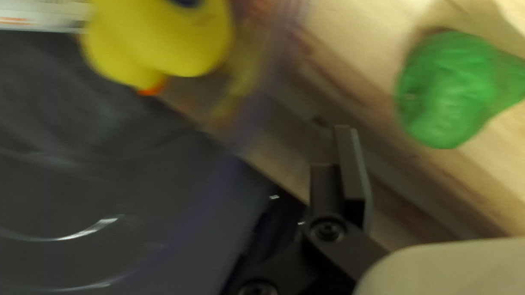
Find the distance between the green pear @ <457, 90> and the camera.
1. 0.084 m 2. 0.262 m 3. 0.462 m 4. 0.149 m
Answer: 2
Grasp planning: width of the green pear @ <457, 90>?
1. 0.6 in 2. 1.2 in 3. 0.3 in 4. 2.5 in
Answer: 4
